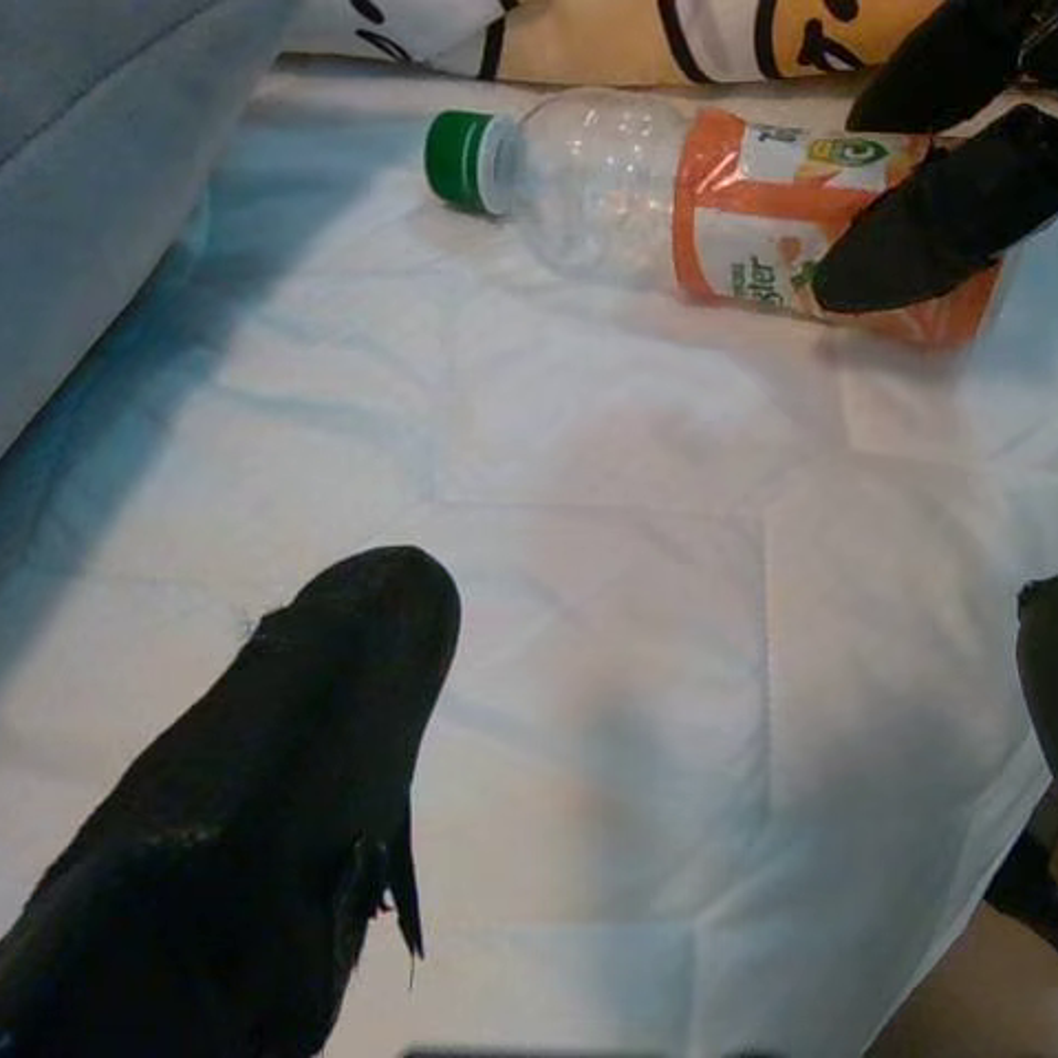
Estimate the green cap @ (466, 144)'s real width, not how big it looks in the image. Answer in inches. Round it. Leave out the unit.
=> 1
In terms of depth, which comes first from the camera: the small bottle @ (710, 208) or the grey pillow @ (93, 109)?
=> grey pillow
